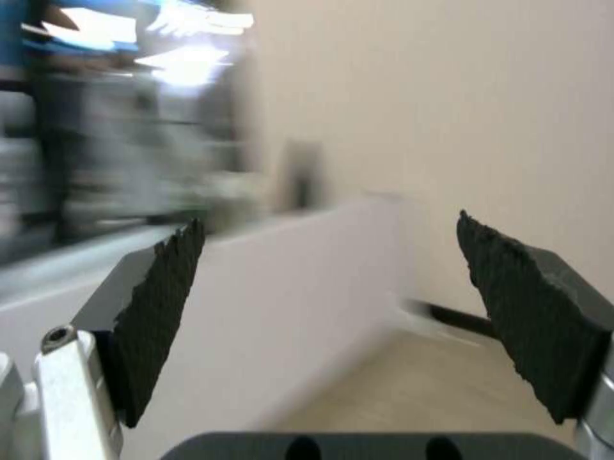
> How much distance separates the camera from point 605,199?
799 millimeters.
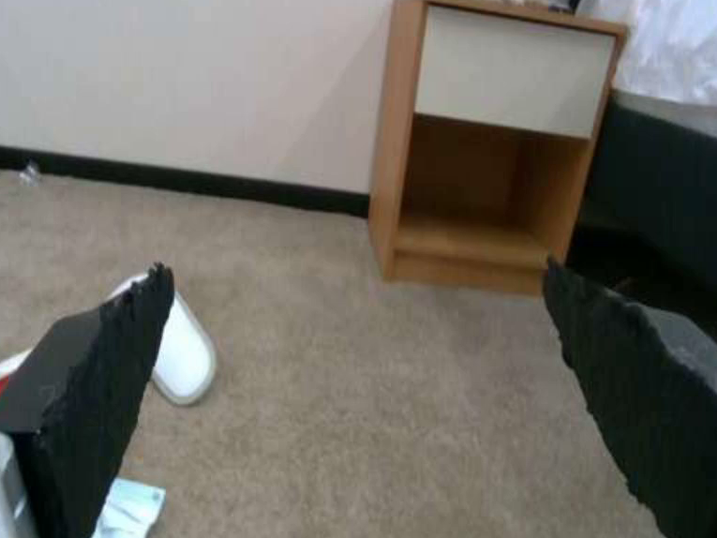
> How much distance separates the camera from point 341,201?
1269 millimeters.
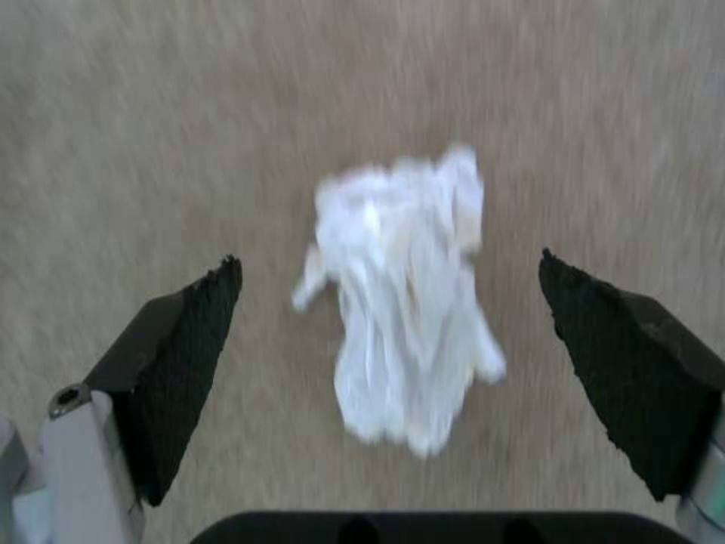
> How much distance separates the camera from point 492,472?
180 millimeters.
